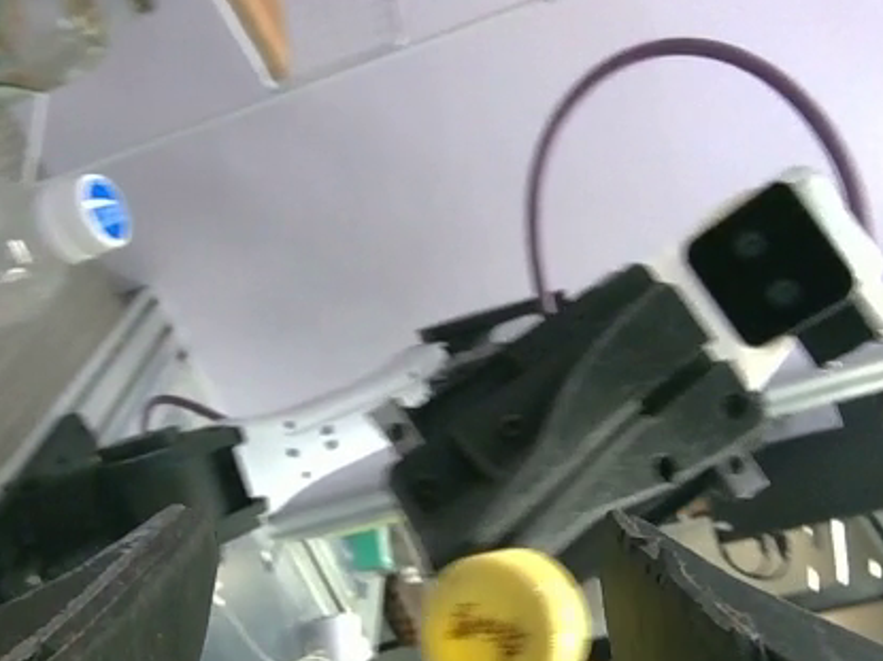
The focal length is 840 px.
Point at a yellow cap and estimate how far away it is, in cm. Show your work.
Location: (509, 623)
Opposite edges: (422, 630), (590, 630)
Apparent size = 590 - 422 = 168 px
True size ≈ 3.2 cm
Depth = focal length × true size / apparent size = 840 × 3.2 / 168 = 16.0 cm
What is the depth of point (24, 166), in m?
0.633
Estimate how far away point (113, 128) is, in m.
0.704
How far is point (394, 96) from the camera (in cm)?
68.5
